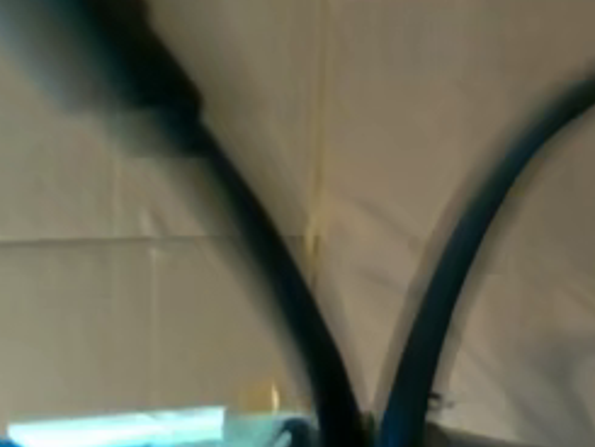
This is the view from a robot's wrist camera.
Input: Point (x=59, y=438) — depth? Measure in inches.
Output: 35.2 in
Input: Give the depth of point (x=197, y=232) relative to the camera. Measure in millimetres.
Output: 879 mm
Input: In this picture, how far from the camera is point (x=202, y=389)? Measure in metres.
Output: 0.924 m
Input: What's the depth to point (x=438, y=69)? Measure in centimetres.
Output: 55.5 cm
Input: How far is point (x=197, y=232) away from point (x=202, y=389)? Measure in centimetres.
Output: 18.8 cm
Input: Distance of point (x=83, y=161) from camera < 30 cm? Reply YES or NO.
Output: NO
